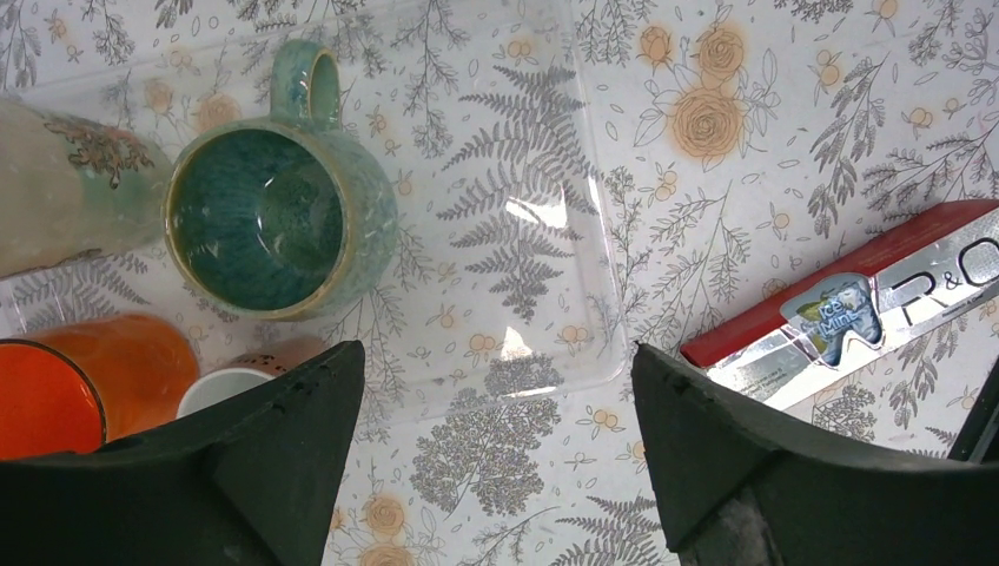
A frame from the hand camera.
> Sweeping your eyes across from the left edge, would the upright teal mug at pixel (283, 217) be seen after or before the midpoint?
Before.
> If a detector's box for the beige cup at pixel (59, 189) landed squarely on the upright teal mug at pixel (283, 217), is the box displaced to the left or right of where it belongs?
Right.
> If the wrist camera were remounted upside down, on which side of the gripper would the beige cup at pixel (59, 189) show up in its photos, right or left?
Right.
